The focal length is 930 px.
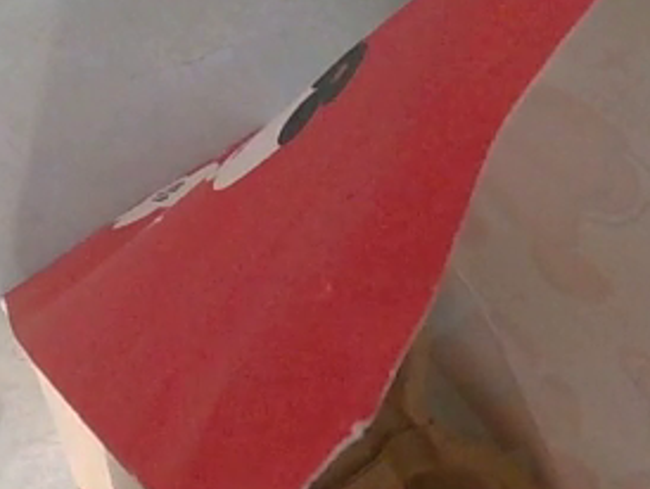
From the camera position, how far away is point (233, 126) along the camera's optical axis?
0.328 metres

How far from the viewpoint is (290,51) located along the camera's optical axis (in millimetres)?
335

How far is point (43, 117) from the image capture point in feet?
1.007

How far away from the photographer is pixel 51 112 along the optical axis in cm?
30.8

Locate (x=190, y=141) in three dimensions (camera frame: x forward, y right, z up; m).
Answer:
(0.323, -0.047, 0.036)

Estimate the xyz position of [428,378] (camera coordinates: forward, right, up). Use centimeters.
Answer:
(33.0, 3.5, -4.6)

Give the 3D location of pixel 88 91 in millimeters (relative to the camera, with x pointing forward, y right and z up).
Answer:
(312, -81, 52)

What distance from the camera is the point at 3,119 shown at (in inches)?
11.91

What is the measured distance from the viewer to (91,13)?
312mm

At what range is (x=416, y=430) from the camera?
326 millimetres

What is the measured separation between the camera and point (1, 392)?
30.3 centimetres

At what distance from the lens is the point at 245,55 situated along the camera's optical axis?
33.0 cm
